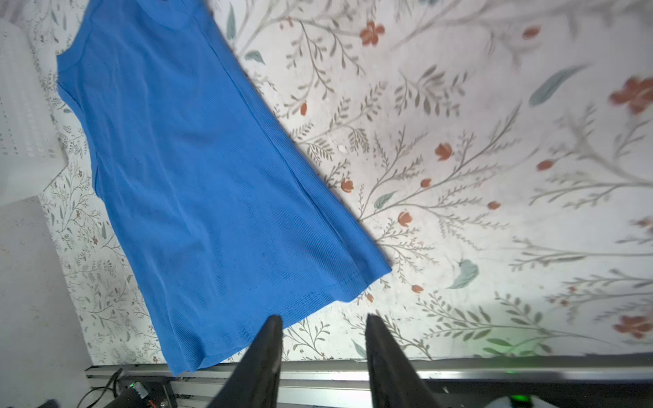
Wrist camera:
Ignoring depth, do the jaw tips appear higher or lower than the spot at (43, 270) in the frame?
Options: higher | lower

lower

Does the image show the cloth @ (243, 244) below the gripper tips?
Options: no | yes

no

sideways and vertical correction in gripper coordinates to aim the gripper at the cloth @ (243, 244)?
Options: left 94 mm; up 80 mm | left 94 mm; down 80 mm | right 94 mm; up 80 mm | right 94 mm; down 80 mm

left 94 mm; down 80 mm

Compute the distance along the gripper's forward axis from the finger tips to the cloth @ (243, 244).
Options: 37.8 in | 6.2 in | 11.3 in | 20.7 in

6.2 in

